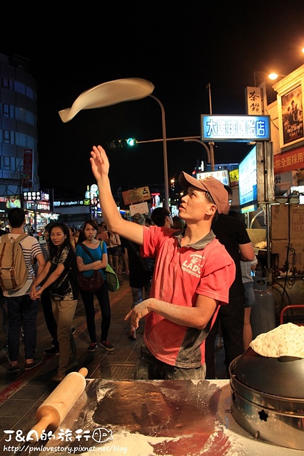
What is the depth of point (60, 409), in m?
1.47
